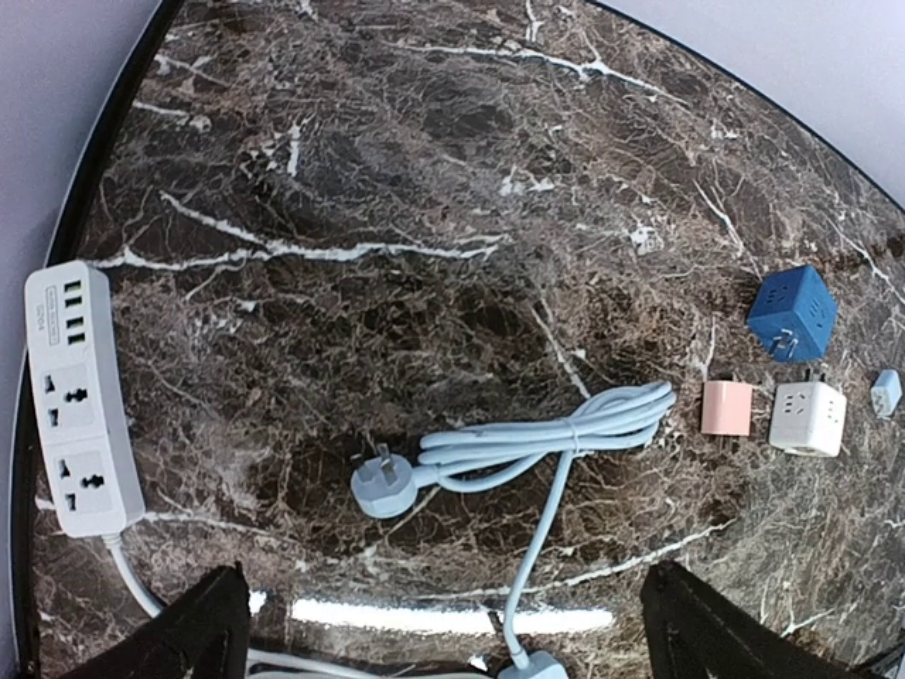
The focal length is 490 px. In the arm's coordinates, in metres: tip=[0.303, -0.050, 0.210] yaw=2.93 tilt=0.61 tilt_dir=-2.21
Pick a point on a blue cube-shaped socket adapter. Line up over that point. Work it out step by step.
Blue cube-shaped socket adapter: pixel (793, 311)
Spot straight below the gripper: (360, 478)
Gap right in the image ≈ 0.332 m
Gap up in the image ≈ 0.103 m
Image right, in the arm's axes = (cos(yaw), sin(yaw)) = (cos(2.93), sin(2.93)) = (-0.978, 0.210)
Image up, in the arm's axes = (-sin(yaw), cos(yaw)) = (-0.210, -0.978)
Move = gap right * image right + gap up * image up = 0.332 * (-0.978, 0.210) + 0.103 * (-0.210, -0.978) = (-0.346, -0.031) m
Goal = tip + move = (0.303, -0.050) + (-0.346, -0.031) = (-0.043, -0.081) m
Length of the move = sqrt((-0.346)^2 + (-0.031)^2) = 0.347 m
Lined up before moving (within 0.02 m)? 0.347 >= 0.02, so no
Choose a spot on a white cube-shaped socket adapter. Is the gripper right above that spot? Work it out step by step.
White cube-shaped socket adapter: pixel (809, 409)
Spot straight below the gripper: (360, 478)
Gap right in the image ≈ 0.363 m
Gap up in the image ≈ 0.023 m
Image right, in the arm's axes = (cos(yaw), sin(yaw)) = (cos(2.93), sin(2.93)) = (-0.978, 0.210)
Image up, in the arm's axes = (-sin(yaw), cos(yaw)) = (-0.210, -0.978)
Move = gap right * image right + gap up * image up = 0.363 * (-0.978, 0.210) + 0.023 * (-0.210, -0.978) = (-0.360, 0.054) m
Goal = tip + move = (0.303, -0.050) + (-0.360, 0.054) = (-0.057, 0.004) m
Length of the move = sqrt((-0.360)^2 + 0.054^2) = 0.364 m
Lined up (within 0.02 m)? 0.364 >= 0.02, so no
